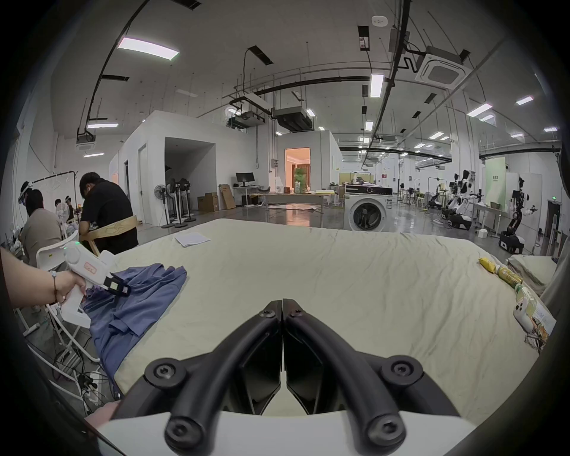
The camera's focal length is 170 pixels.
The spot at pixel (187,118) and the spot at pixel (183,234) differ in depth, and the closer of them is the spot at pixel (183,234).
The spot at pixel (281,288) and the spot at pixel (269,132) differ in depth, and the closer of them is the spot at pixel (281,288).
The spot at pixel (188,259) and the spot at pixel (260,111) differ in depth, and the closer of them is the spot at pixel (188,259).
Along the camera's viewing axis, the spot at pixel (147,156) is 3.1 m out.
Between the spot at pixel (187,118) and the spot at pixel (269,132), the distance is 3.5 m.
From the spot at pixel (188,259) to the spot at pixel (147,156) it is 4.4 m.
